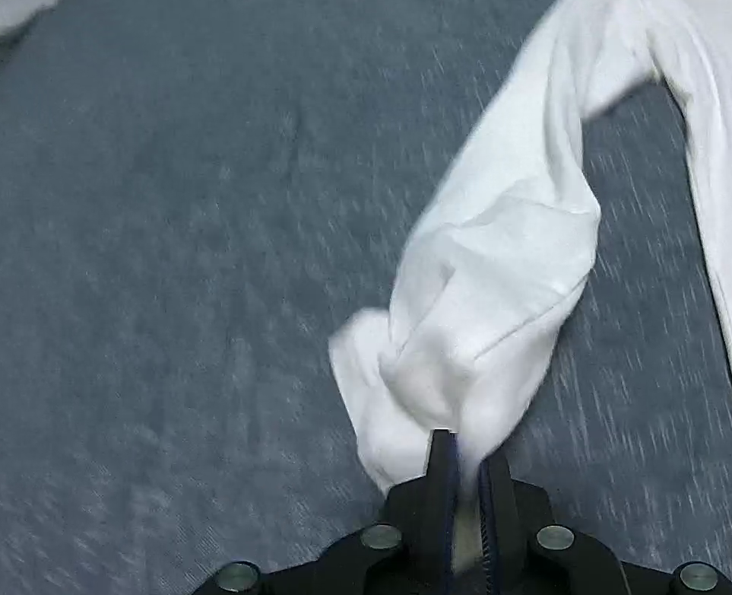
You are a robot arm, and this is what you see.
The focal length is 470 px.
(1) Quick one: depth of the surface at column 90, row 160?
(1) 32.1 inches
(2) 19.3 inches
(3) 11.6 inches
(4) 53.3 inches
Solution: (3) 11.6 inches
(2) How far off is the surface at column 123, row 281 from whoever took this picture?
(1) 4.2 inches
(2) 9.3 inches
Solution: (2) 9.3 inches
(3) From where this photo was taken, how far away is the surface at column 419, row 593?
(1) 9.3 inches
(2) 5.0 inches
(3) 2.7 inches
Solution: (3) 2.7 inches
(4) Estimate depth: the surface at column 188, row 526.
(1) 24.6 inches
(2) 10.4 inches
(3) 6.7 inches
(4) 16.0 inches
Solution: (3) 6.7 inches
